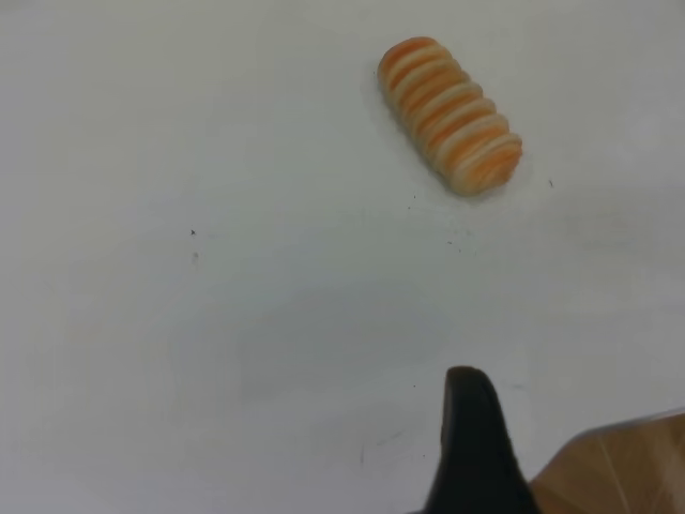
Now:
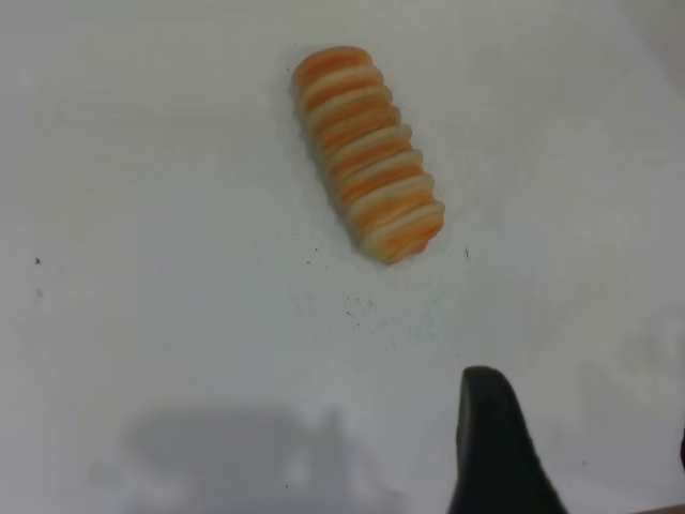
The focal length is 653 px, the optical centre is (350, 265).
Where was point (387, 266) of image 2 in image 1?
[479, 200]
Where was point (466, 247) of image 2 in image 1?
[549, 179]
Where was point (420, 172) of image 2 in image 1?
[493, 113]
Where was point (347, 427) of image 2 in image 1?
[462, 334]
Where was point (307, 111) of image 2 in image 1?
[392, 90]
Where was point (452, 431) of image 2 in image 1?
[563, 329]
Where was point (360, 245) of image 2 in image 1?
[451, 186]
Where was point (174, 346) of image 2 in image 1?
[304, 283]
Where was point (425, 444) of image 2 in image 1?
[539, 343]
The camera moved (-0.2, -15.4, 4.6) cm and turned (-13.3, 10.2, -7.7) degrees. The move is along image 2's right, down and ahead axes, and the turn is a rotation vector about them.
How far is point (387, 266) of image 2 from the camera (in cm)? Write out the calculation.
Same point in image 1: (479, 200)
Lens distortion: small
With the camera's turn undone = (479, 200) rotated by (13.3, -10.2, 7.7) degrees = (382, 54)
Shift in y = 54 − 266 = -212 px
Pixels from centre = 54 − 265 = -211 px
Depth = (focal length × move down − pixels from centre × move ahead) ÷ shift = (653 × (-15.4) − (-211) × 4.6) ÷ (-212) = (-10056.2 − (-970.6)) ÷ (-212) = -9085.6 ÷ (-212) = 42.9 cm
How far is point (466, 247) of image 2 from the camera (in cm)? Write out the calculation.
Same point in image 1: (549, 179)
Lens distortion: small
With the camera's turn undone = (549, 179) rotated by (13.3, -10.2, 7.7) degrees = (454, 45)
Shift in y = 45 − 247 = -202 px
Pixels from centre = 45 − 265 = -220 px
Depth = (focal length × move down − pixels from centre × move ahead) ÷ shift = (653 × (-15.4) − (-220) × 4.6) ÷ (-202) = (-10056.2 − (-1012)) ÷ (-202) = -9044.2 ÷ (-202) = 44.8 cm
